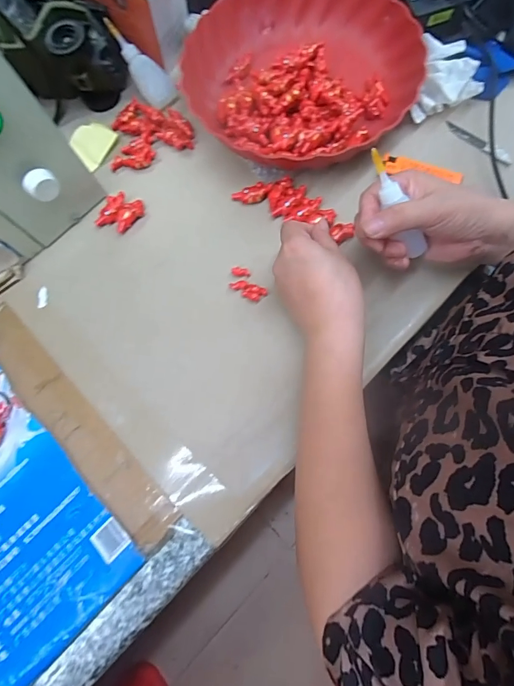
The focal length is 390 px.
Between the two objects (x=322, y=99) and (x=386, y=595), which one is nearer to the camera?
(x=386, y=595)

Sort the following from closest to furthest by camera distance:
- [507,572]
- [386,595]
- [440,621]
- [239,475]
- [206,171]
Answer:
[507,572], [440,621], [386,595], [239,475], [206,171]

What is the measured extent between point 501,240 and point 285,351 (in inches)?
8.08

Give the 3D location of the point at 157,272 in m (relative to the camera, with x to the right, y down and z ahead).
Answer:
(-0.101, -0.073, 0.395)

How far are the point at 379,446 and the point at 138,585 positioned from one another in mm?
285

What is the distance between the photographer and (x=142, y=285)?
38.9cm

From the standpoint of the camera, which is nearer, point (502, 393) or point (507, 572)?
point (507, 572)

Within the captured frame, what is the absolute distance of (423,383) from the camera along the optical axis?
10.90 inches

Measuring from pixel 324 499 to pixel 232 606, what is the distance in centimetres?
92.1

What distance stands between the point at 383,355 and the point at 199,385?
0.171 meters

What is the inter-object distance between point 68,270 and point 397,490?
0.361 meters

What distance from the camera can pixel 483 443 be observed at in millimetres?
204

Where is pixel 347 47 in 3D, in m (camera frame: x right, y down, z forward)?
(0.107, -0.349, 0.434)

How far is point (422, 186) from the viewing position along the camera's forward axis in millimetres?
301

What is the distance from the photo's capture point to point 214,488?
0.329 m

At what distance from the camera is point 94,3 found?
39.5cm

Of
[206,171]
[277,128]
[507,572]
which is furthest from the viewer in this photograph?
[206,171]

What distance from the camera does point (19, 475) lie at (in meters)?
0.348

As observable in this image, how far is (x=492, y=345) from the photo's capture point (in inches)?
9.19

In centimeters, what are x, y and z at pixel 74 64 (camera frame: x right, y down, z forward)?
(-19.8, -30.3, 41.3)

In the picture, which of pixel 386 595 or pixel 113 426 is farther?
pixel 113 426

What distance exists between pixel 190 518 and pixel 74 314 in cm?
21.8

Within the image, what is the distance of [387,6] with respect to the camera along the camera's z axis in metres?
0.391
